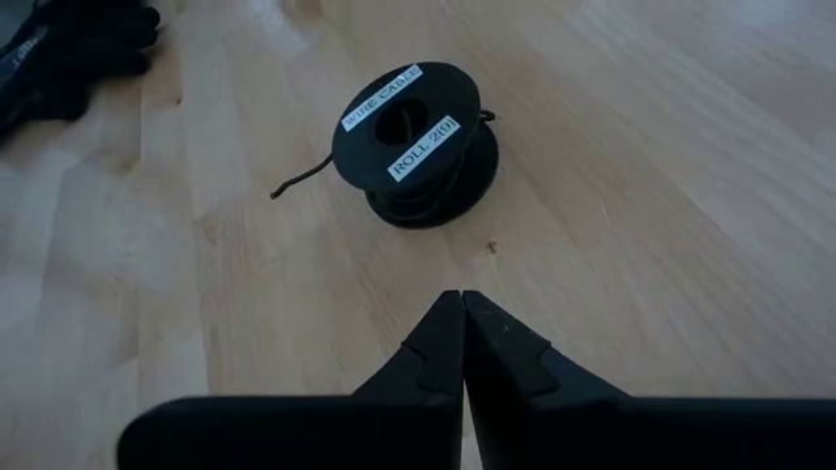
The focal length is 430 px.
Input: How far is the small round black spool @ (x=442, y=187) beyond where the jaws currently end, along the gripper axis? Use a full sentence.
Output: The fingertips would draw even with the small round black spool @ (x=442, y=187) after a forward move of 0.079 metres.
